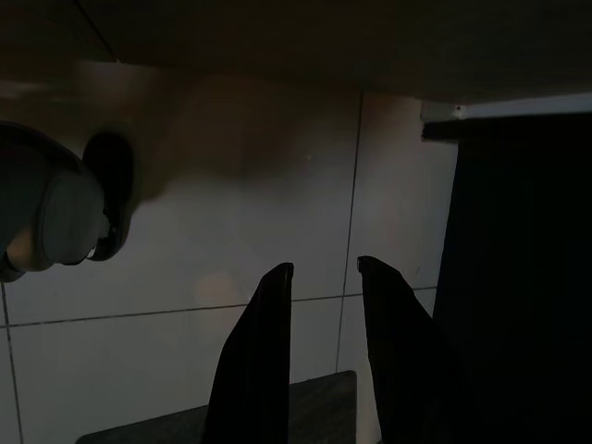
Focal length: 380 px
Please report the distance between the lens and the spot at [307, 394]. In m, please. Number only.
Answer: 0.721
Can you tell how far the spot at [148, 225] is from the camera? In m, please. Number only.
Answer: 0.574
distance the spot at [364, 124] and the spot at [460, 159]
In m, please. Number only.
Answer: 0.212
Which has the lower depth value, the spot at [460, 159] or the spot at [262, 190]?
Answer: spot at [262, 190]
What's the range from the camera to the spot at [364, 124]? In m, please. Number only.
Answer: 0.649
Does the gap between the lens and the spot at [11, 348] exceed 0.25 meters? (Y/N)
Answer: Y.
